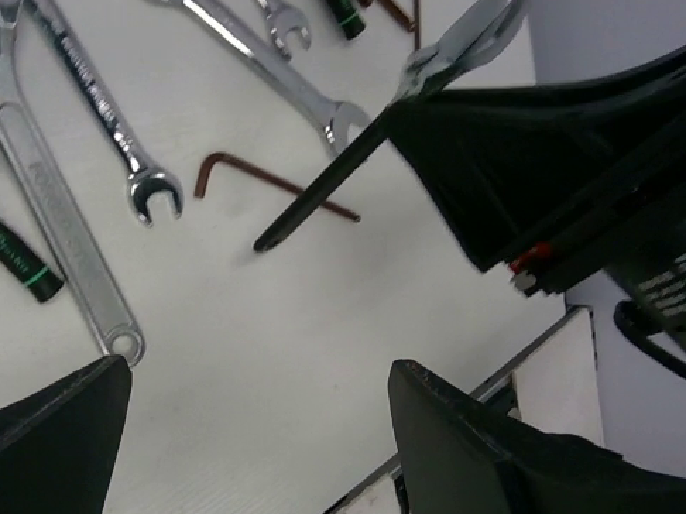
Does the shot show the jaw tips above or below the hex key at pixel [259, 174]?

below

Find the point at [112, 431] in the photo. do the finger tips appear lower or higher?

higher

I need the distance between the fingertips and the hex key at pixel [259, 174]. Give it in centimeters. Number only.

25.1

